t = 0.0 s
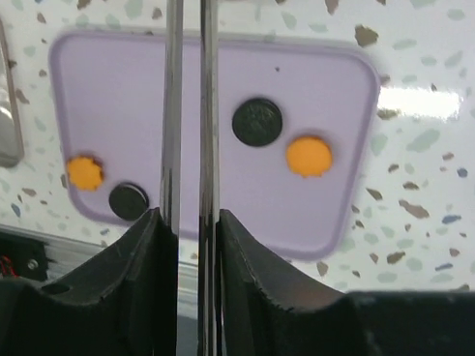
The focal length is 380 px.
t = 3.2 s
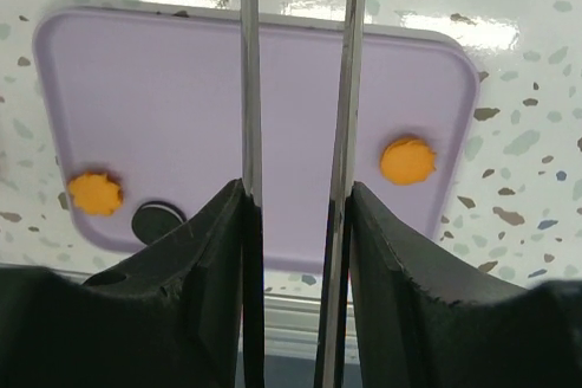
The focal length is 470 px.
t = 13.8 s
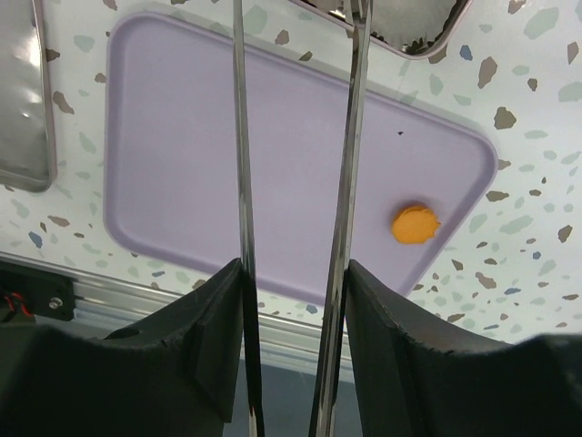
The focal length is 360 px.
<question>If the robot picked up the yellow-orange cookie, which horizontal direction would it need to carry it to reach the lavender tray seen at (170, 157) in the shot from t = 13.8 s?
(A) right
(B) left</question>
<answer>B</answer>
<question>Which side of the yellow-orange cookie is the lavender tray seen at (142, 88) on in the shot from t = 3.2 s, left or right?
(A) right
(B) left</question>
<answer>B</answer>
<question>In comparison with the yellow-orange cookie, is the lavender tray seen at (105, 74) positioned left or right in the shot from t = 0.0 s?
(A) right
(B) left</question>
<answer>B</answer>
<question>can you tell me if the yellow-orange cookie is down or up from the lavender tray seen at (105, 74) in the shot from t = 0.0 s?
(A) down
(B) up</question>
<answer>A</answer>
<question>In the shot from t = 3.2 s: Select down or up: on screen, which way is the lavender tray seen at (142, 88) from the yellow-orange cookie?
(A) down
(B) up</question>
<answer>B</answer>
